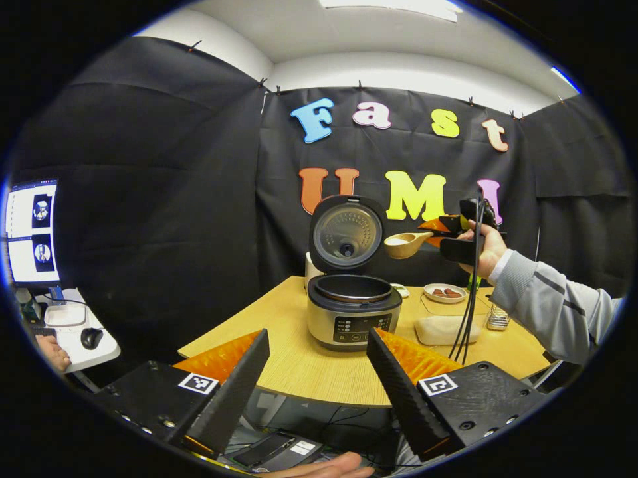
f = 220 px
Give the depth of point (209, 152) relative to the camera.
802 mm
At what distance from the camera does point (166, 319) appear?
655 mm
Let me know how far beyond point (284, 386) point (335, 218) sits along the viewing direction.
304 mm
